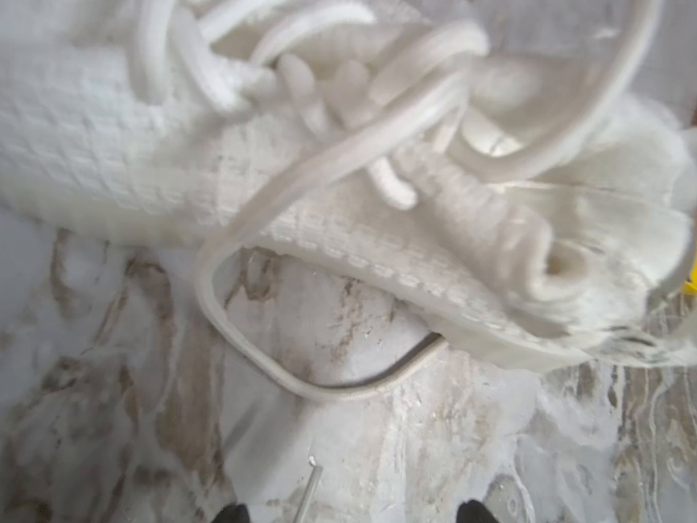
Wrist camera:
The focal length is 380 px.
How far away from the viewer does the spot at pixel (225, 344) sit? 12.1 centimeters
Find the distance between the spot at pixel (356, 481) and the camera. 13.2 centimeters
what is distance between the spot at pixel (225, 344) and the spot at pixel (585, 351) 10.0 centimeters
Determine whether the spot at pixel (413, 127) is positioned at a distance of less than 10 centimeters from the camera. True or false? true
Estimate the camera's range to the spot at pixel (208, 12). 7.4 centimeters
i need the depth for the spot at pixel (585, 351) 8.4 centimeters
